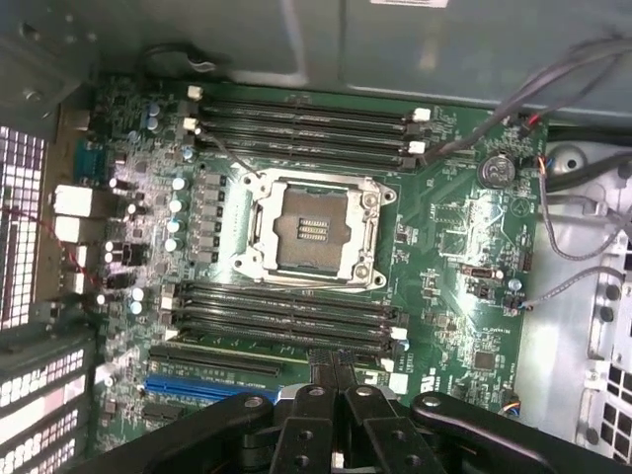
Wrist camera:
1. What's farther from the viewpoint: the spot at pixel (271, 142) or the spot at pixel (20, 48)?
The spot at pixel (271, 142) is more distant.
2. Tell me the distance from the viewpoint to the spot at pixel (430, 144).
That's 25.1 cm.
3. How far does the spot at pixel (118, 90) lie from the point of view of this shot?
The spot at pixel (118, 90) sits about 26.7 cm away.
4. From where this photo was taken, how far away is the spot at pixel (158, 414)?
That's 26.3 cm.
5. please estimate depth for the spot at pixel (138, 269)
Roughly 26.9 cm.
